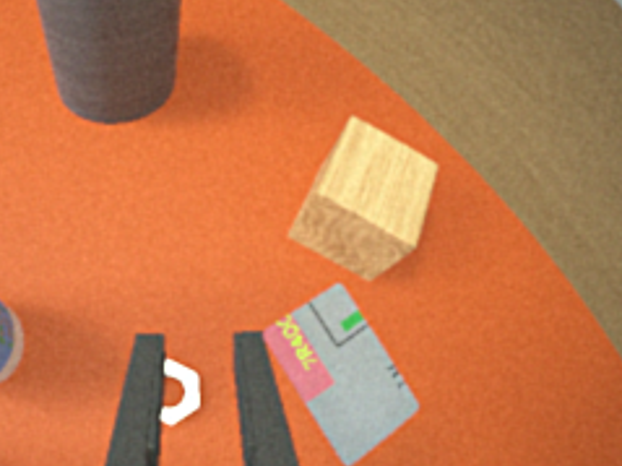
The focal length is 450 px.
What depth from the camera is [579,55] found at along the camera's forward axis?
212.0 cm

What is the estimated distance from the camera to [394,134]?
310mm

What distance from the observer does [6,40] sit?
24.6cm

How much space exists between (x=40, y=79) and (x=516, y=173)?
1548 mm

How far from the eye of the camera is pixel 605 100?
2.014 meters

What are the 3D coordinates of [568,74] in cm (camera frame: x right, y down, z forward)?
(137.0, -76.9, 196.5)

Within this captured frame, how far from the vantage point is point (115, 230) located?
22.1cm

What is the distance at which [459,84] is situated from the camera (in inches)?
62.26

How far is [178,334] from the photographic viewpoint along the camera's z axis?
0.694 feet

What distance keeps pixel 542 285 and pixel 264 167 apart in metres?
0.219

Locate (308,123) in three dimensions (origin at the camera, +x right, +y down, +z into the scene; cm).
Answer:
(0.0, -7.2, 29.0)

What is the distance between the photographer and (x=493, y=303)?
281 mm

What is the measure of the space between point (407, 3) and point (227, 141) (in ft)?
5.851
